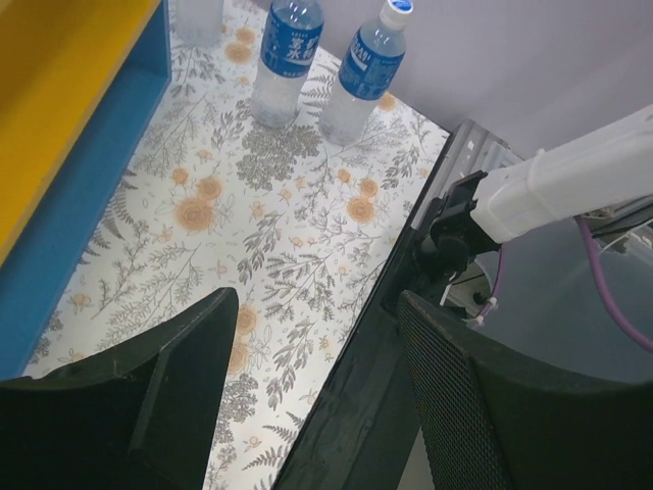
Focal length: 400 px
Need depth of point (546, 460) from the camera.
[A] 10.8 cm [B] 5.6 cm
B
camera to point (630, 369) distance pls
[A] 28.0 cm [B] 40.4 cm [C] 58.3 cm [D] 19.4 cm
C
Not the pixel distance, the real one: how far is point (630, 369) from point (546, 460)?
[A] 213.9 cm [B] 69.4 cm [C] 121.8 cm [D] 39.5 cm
B
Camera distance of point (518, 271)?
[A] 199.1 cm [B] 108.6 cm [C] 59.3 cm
C
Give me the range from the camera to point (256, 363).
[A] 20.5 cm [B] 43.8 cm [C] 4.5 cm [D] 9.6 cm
B
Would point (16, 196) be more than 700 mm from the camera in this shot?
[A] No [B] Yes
A
